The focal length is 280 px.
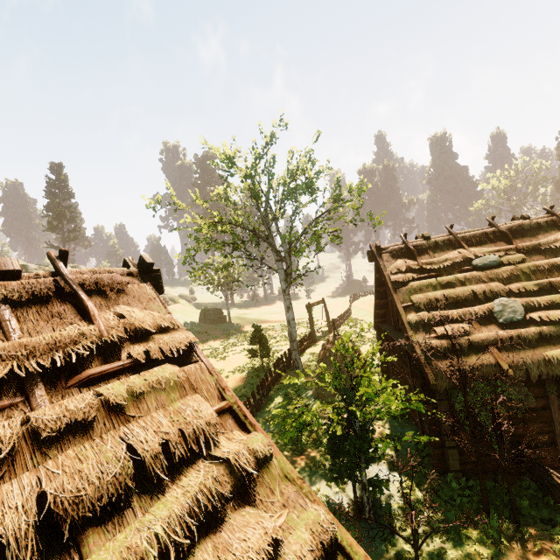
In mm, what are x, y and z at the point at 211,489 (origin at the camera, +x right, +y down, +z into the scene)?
(-761, 2323, 3104)

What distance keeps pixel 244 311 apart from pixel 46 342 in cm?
5748

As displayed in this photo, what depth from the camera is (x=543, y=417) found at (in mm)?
8516

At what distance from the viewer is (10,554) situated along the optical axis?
2.16 m

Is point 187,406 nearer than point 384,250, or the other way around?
point 187,406

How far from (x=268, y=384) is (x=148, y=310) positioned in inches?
532

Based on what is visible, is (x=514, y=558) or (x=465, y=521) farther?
(x=465, y=521)

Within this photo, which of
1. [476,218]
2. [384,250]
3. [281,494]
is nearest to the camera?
[281,494]

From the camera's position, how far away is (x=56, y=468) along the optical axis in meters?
2.69

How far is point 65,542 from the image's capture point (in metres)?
2.44

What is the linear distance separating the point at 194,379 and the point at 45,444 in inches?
69.9

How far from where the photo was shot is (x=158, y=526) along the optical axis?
8.69 feet

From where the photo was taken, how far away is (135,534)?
2566mm

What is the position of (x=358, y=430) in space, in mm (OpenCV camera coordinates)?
(2281, 4397, 8156)

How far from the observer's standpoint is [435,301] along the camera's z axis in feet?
33.6

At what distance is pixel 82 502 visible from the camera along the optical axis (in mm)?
2566

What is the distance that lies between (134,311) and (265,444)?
117 inches

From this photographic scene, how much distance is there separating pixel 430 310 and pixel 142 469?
10.0 m

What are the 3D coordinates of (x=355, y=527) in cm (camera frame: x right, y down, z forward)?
(214, 700, 793)

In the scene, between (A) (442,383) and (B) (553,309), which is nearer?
(A) (442,383)

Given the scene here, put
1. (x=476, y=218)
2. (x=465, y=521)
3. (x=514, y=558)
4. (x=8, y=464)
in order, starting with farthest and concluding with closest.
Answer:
(x=476, y=218), (x=465, y=521), (x=514, y=558), (x=8, y=464)

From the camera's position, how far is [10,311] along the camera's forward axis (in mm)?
3836

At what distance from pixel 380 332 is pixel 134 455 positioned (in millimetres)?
15505
